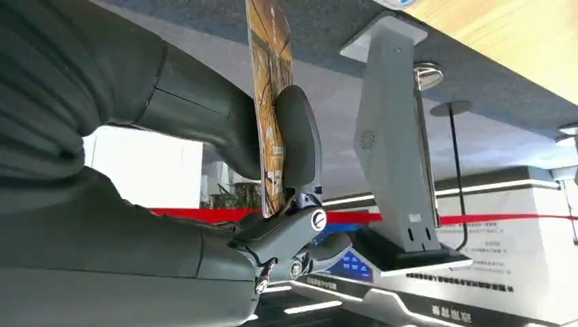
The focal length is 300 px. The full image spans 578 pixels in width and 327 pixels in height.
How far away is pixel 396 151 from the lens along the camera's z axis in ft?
3.978

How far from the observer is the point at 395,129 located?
1.236m

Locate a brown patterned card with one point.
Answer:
(269,88)

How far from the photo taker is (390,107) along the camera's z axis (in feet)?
4.109
